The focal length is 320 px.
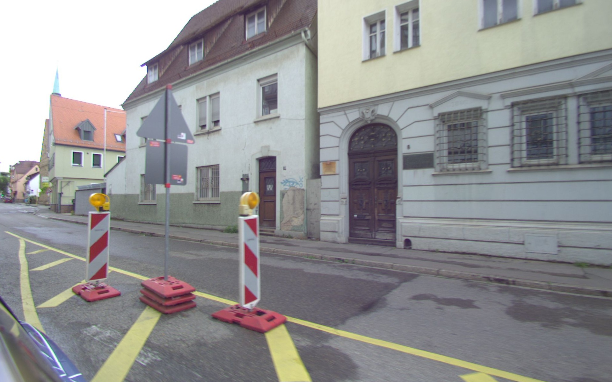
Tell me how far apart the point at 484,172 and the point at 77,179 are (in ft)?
125

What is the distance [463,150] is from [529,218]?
224 cm

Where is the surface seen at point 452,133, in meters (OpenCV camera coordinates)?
(4.03, -1.46, 8.46)

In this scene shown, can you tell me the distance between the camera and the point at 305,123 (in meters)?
11.2

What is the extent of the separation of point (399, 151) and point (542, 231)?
394 centimetres

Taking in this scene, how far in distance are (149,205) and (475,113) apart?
53.5 ft

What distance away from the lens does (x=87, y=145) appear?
3416 centimetres

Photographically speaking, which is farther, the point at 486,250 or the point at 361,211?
the point at 361,211

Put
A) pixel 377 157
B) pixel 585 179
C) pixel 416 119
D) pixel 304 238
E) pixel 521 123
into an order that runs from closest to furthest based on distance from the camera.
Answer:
1. pixel 585 179
2. pixel 521 123
3. pixel 416 119
4. pixel 377 157
5. pixel 304 238

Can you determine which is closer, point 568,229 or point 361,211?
point 568,229

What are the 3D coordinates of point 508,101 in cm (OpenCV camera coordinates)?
(498, -208, 765)

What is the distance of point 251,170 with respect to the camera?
12686 millimetres

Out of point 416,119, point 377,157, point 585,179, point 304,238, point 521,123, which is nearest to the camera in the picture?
point 585,179

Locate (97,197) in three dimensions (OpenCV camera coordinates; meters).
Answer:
(-15.10, 0.52, 23.50)

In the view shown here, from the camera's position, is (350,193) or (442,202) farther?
(350,193)

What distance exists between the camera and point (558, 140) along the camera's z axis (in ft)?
24.1

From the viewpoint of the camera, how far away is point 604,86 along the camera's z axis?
22.0 feet

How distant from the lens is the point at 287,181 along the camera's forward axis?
38.1 ft

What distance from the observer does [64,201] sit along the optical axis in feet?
108

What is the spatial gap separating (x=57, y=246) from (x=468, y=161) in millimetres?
11887

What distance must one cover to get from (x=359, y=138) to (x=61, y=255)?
30.3 feet

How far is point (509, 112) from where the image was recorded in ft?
25.1

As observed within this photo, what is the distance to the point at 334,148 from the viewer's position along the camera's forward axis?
1051 cm
